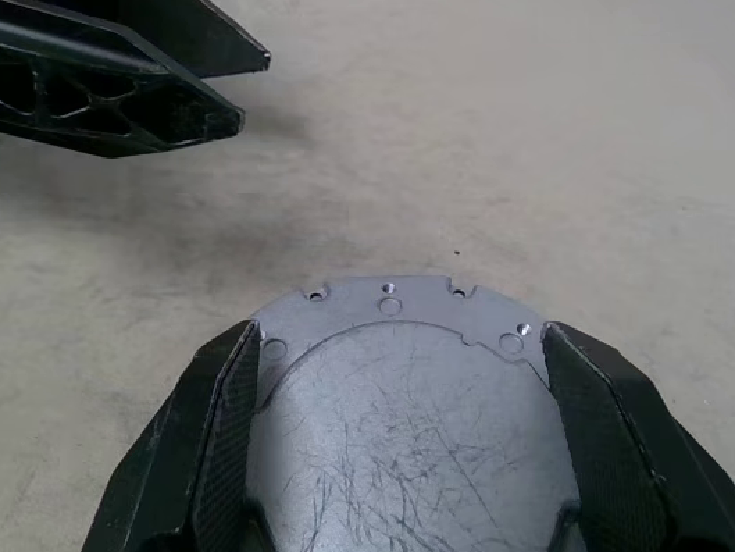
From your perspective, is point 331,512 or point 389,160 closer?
point 331,512

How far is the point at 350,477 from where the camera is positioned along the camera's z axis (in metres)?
0.09

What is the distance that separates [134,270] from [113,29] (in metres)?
0.07

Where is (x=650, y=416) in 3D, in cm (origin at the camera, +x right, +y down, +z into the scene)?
(3.9, 1.9, 7.7)

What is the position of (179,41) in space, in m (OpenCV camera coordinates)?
(-0.061, -0.076, 0.172)

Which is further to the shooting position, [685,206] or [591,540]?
[685,206]

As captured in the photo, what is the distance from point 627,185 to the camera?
193 mm

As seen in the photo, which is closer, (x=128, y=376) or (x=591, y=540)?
(x=591, y=540)

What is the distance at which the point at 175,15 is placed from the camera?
6.58 inches

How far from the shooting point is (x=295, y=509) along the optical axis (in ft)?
0.28

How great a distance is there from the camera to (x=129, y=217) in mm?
162

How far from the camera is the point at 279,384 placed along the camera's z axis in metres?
0.10

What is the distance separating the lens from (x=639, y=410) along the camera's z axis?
0.08 metres

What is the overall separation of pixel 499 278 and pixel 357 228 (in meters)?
0.04

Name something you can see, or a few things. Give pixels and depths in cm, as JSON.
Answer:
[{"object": "lid", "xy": [411, 427], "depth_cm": 9.8}]

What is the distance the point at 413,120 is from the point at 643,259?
0.09m

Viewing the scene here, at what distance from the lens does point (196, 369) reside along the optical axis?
8.7 centimetres

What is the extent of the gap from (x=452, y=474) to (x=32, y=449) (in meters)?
0.09
